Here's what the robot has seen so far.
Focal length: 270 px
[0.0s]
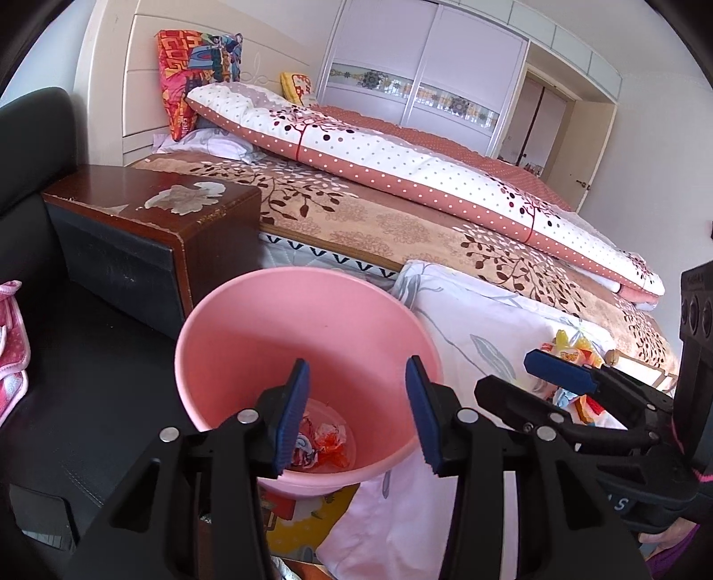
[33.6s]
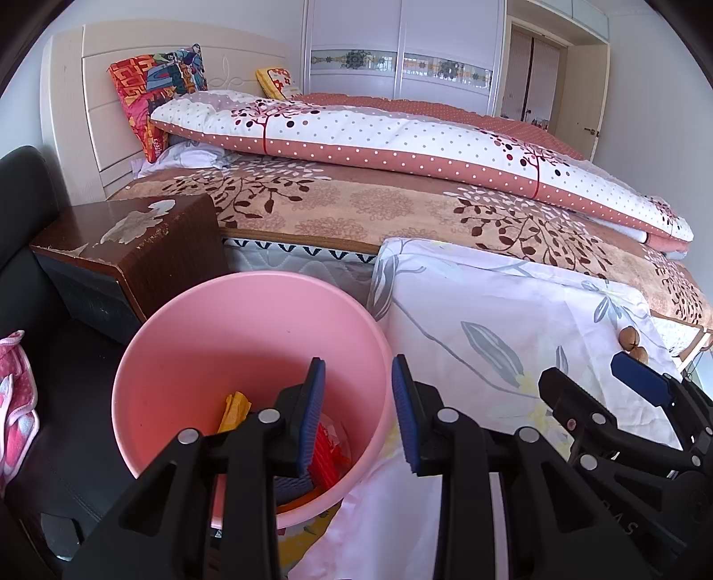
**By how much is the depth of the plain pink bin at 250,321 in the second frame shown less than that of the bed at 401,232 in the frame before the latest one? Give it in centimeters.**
21.2

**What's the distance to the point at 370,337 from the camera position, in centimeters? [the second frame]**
20.8

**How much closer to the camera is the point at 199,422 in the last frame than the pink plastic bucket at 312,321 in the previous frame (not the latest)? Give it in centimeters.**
8.5

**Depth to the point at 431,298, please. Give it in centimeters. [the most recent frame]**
29.1

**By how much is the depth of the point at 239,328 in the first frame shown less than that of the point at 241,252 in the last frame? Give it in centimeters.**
15.7

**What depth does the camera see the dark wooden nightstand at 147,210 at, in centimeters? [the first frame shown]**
25.1

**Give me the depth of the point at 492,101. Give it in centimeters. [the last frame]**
179.5

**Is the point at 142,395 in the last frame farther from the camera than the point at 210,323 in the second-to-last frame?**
no

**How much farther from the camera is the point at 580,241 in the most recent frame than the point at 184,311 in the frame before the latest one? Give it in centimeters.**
12.8

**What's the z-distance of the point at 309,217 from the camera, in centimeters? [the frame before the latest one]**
46.8

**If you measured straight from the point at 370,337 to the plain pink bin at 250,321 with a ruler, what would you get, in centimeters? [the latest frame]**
14.5

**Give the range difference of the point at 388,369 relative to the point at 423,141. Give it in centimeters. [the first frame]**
-98.3

